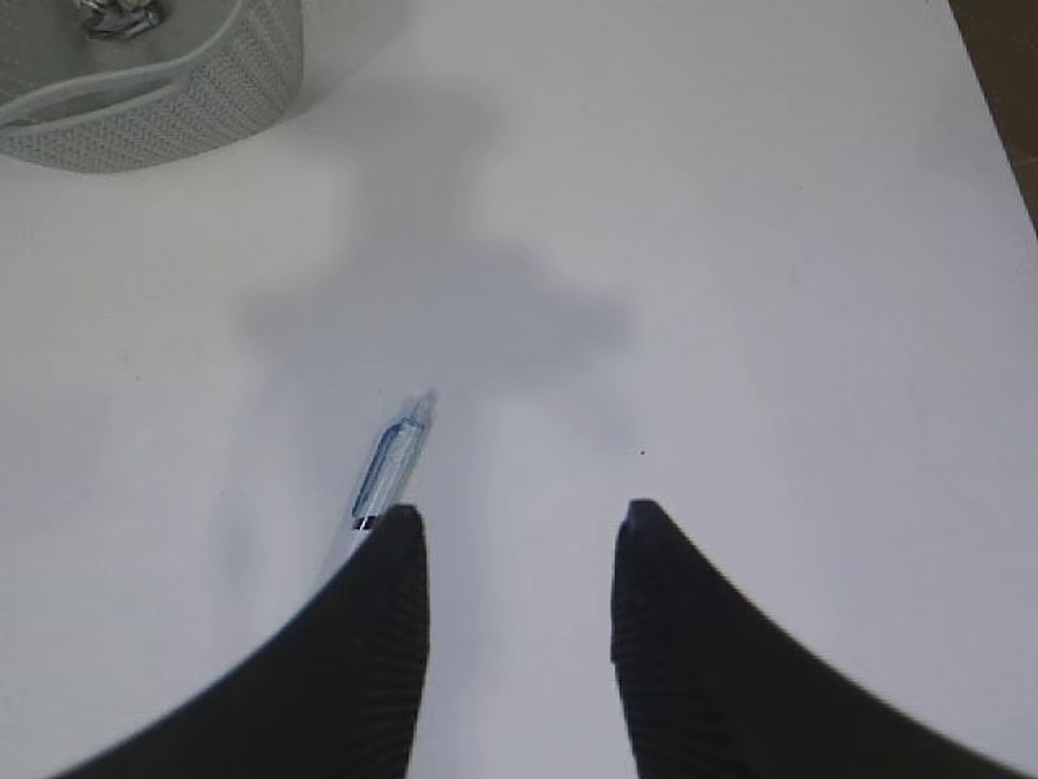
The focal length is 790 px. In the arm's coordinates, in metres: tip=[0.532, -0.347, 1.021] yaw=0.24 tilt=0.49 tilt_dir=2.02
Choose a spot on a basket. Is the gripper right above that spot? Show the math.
Basket: pixel (88, 106)
Spot straight below the gripper: (564, 440)
Offset right in the picture ~ -0.177 m
Offset up in the picture ~ 0.132 m
Picture right, in the arm's axes = (cos(yaw), sin(yaw)) = (cos(0.24), sin(0.24)) = (0.971, 0.238)
Picture up, in the arm's axes = (-sin(yaw), cos(yaw)) = (-0.238, 0.971)
Move = offset right * picture right + offset up * picture up = -0.177 * (0.971, 0.238) + 0.132 * (-0.238, 0.971) = (-0.203, 0.086) m
New position = tip + move = (0.532, -0.347) + (-0.203, 0.086) = (0.329, -0.261) m
Distance to move = sqrt((-0.203)**2 + 0.086**2) = 0.220 m
Lined up (within 0.02 m)? 0.220 >= 0.02, so no
